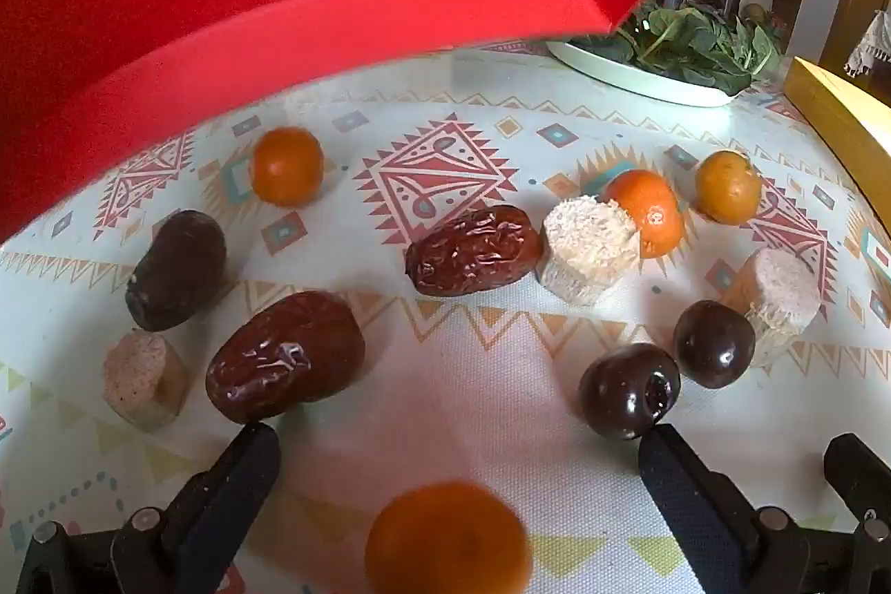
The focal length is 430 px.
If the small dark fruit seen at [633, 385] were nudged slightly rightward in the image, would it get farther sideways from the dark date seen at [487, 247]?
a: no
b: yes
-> b
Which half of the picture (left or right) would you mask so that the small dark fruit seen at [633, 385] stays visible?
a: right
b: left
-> b
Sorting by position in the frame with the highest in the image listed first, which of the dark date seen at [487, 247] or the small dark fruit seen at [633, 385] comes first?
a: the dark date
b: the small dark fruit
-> a
